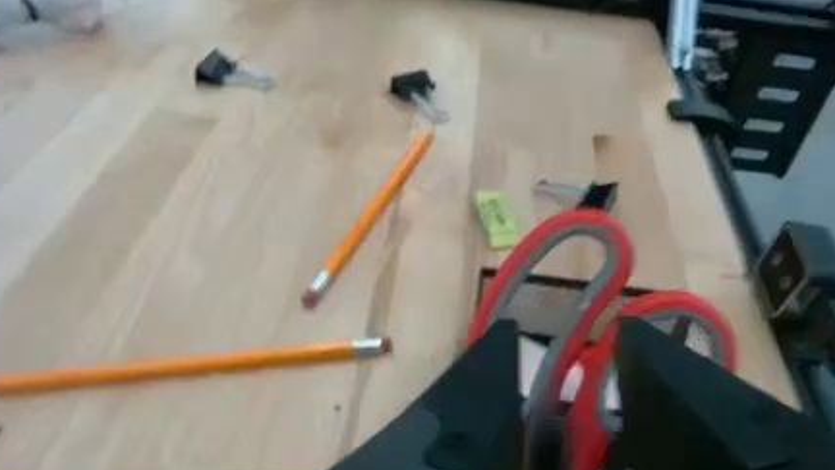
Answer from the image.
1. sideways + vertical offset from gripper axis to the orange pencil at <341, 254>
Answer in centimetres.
Move the gripper 10.6 centimetres left and 8.3 centimetres down.
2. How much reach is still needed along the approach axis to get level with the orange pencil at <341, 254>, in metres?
Estimated 0.240 metres.
